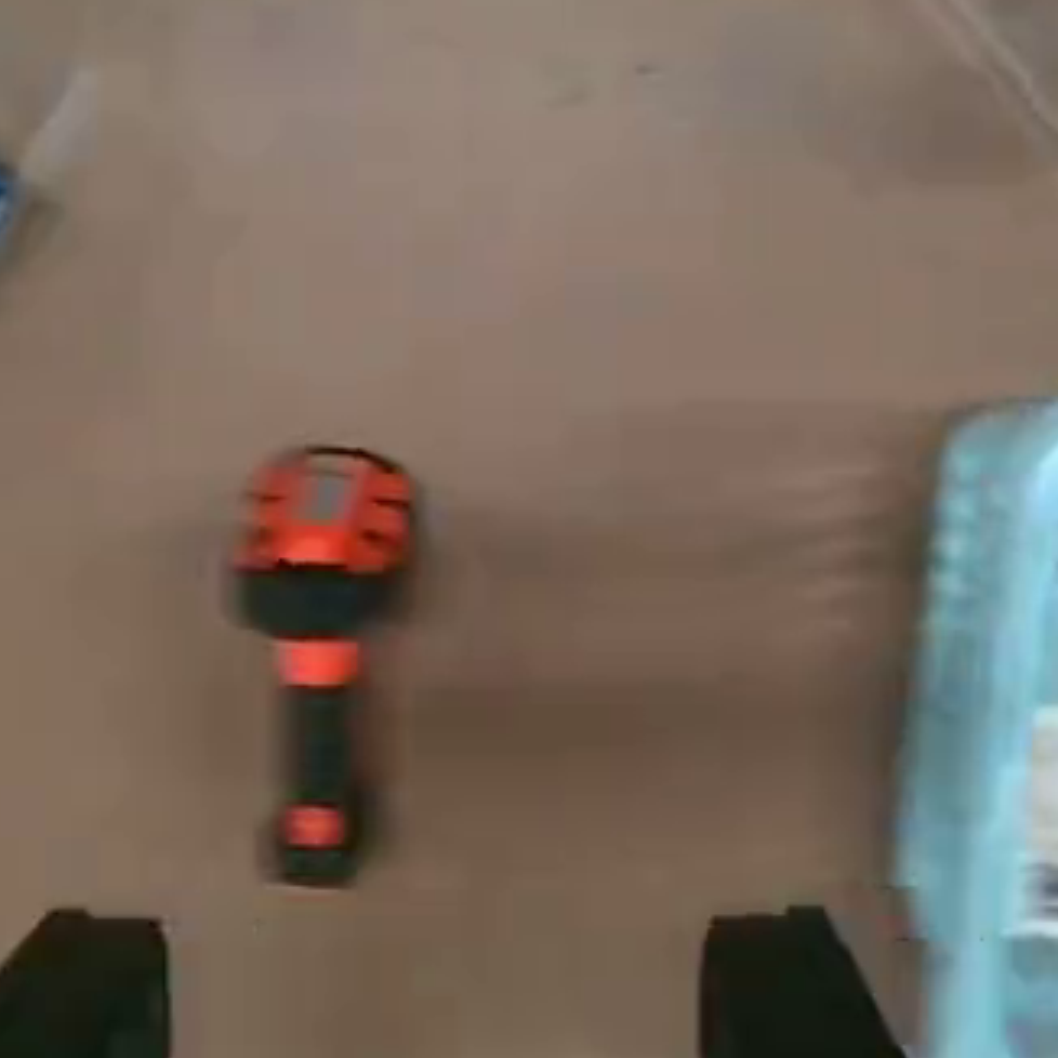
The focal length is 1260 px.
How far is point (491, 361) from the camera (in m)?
0.591
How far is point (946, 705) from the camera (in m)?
0.576
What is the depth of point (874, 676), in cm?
62.4
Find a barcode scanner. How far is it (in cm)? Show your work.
Position in the image: (322, 566)
Edge pixels: (276, 875), (341, 448)
Size in the image = √((341 − 276)² + (875 − 448)²) = 432 px
Physical size ≈ 19.7 cm
Distance = focal length × physical size ÷ size in the image = 1260 × 19.7 ÷ 432 = 57.5 cm
